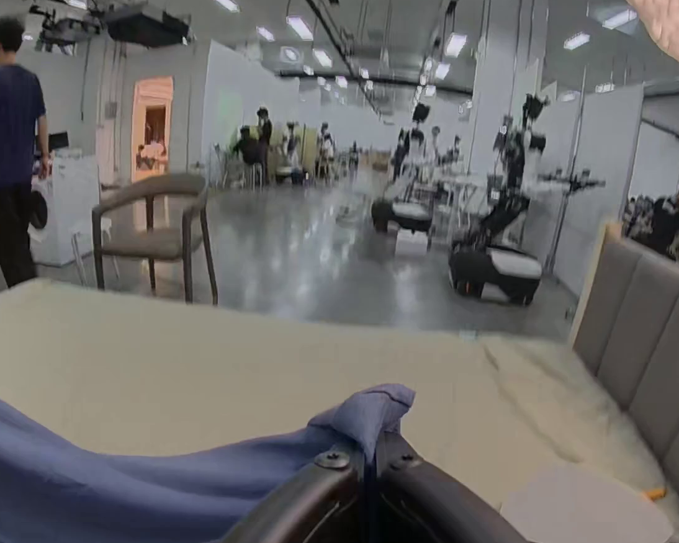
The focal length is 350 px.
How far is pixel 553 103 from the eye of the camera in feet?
10.211

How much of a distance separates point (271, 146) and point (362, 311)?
5798 millimetres

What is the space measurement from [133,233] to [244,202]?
3.782 m

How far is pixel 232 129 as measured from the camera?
7.147m

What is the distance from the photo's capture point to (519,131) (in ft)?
6.951

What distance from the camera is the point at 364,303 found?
7.530ft

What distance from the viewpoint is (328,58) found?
23.312 ft

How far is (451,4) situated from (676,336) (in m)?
7.298

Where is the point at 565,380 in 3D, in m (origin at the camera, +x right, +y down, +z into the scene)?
(0.551, 0.269, 0.720)

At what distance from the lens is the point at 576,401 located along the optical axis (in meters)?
0.639

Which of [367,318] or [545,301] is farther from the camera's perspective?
[545,301]

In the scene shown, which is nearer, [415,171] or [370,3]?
[415,171]

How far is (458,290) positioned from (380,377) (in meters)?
1.929

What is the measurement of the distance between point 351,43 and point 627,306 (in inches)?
336.27

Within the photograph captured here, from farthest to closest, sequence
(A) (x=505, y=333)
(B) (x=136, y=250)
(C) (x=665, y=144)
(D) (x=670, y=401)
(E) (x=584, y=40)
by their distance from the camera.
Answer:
(C) (x=665, y=144)
(E) (x=584, y=40)
(A) (x=505, y=333)
(B) (x=136, y=250)
(D) (x=670, y=401)

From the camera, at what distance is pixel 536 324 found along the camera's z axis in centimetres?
210.2

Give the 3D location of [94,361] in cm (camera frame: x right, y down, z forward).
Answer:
(-58.0, 20.1, 68.9)

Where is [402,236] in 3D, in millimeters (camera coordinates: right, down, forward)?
(614, -350, 3408)

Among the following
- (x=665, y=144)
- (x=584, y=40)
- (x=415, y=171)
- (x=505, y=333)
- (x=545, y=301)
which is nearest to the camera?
(x=505, y=333)

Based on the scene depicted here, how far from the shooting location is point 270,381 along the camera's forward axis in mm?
711

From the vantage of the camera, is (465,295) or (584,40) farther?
(584,40)

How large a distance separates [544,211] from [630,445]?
3369 millimetres

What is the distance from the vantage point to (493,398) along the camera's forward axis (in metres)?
0.675
